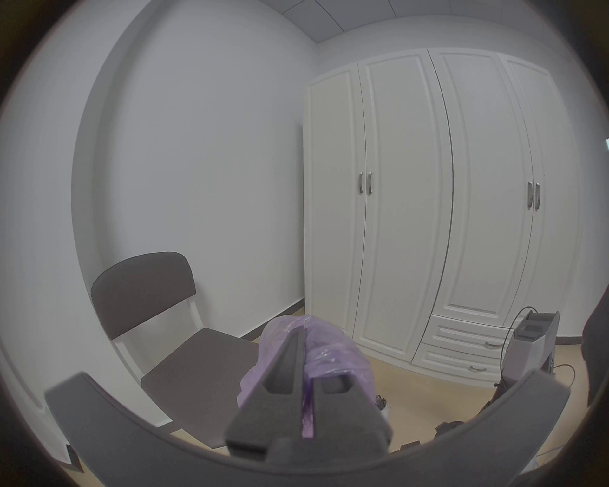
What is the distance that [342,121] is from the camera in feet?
2.467

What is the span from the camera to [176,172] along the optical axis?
60.9 cm

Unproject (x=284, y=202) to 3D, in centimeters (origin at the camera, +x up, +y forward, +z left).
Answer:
(30.4, 119.4, 14.0)

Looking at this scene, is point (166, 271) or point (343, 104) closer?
point (166, 271)

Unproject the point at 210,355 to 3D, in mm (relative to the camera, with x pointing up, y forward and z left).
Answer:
(-406, 475, 340)

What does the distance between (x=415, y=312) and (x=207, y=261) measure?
1.107 m

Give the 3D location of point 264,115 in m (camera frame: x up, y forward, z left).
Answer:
(0.869, 0.922, 0.270)

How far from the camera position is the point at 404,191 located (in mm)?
651

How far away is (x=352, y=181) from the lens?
0.794 meters

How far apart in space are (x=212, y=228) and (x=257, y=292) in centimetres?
53.1

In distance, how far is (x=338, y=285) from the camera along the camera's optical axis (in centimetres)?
95.7

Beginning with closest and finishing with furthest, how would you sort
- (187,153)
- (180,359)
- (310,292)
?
(180,359), (187,153), (310,292)

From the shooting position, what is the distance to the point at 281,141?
108.0 centimetres

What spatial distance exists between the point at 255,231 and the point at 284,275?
0.455 m

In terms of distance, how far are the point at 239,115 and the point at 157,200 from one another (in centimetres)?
67.2

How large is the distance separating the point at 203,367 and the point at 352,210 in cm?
93.5

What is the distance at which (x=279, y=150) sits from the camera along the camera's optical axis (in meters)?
1.082

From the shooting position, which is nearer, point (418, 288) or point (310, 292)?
point (418, 288)

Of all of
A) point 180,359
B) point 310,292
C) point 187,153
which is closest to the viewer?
point 180,359

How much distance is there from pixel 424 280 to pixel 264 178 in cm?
107.8

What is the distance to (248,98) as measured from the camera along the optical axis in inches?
31.59

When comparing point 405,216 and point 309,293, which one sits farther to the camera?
point 309,293

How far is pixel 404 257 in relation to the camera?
2.300 feet
